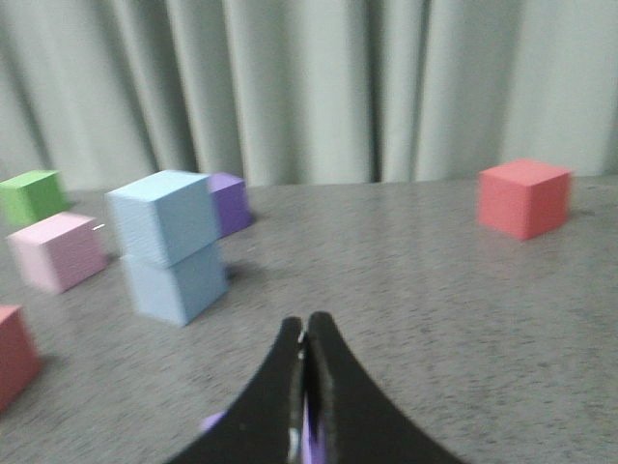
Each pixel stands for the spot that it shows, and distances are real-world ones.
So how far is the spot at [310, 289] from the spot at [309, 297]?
Somewhere around 0.5 inches.
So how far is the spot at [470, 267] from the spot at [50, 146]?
Somewhere around 28.3 inches.
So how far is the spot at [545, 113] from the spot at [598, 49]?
Somewhere around 3.6 inches.
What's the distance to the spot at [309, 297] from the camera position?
It's roughly 17.2 inches from the lens.
